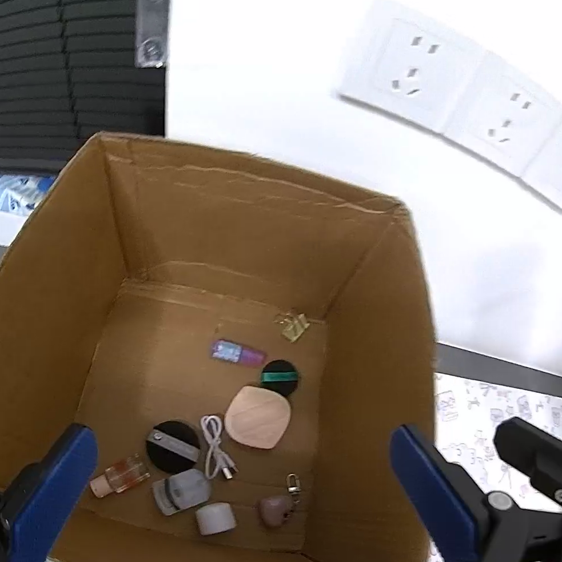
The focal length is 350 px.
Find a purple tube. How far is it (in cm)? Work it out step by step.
Location: (238, 353)
Opposite edges: (211, 346), (263, 362)
Size in pixels = sqrt((263 - 211)^2 + (362 - 346)^2) = 54 px
True size ≈ 5.8 cm
Depth = focal length * true size / size in pixels = 350 * 5.8 / 54 = 37.6 cm
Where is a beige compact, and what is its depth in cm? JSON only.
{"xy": [258, 418], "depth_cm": 34.5}
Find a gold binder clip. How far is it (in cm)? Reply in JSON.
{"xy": [293, 326], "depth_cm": 40.9}
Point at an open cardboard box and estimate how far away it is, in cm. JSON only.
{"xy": [36, 310], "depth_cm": 23.3}
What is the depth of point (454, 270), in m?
0.322
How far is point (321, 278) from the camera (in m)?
0.358
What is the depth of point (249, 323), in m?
0.405
